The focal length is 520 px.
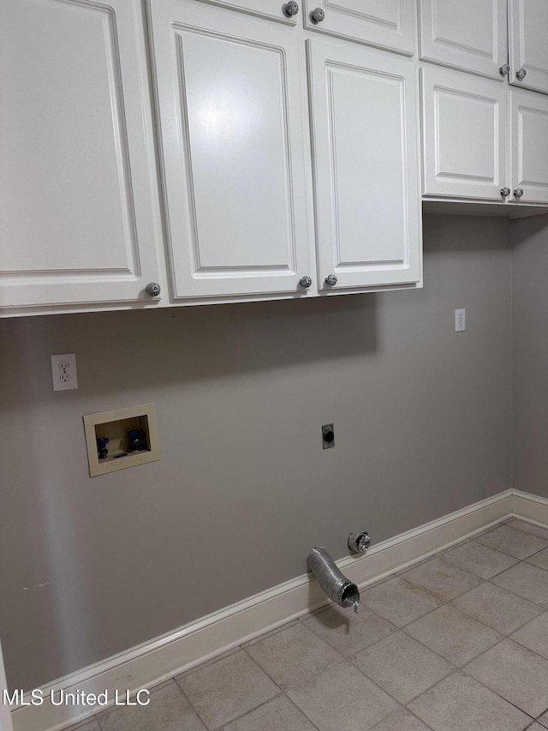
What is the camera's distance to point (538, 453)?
2.71 meters

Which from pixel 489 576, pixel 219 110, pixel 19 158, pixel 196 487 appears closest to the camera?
pixel 19 158

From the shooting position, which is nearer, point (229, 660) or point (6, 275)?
point (6, 275)

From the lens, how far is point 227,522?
189 centimetres

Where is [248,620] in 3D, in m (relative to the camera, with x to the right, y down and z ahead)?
(-0.09, 0.96, 1.94)

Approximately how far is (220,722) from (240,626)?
0.37 meters

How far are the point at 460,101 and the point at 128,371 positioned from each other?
1.54m

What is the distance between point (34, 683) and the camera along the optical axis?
5.14 ft

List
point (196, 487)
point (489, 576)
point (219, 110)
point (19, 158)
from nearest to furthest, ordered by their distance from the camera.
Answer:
point (19, 158) < point (219, 110) < point (196, 487) < point (489, 576)

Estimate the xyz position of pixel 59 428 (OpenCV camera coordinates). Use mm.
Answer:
(-645, 191, 1556)

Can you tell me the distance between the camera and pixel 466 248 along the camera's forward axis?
97.4 inches

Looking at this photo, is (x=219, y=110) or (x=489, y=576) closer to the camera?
(x=219, y=110)

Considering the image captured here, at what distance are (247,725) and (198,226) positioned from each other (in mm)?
1479

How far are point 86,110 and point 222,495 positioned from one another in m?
1.28

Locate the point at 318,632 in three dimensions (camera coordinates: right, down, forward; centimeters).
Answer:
(17, 101, 197)

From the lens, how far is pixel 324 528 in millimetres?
2139

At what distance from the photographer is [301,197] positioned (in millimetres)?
1560

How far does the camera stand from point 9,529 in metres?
1.50

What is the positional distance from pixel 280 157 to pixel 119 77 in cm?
48

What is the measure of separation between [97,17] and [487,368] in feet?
7.34

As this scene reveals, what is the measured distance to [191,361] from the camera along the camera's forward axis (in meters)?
1.77

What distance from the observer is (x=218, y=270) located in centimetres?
144

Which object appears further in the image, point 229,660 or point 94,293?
point 229,660
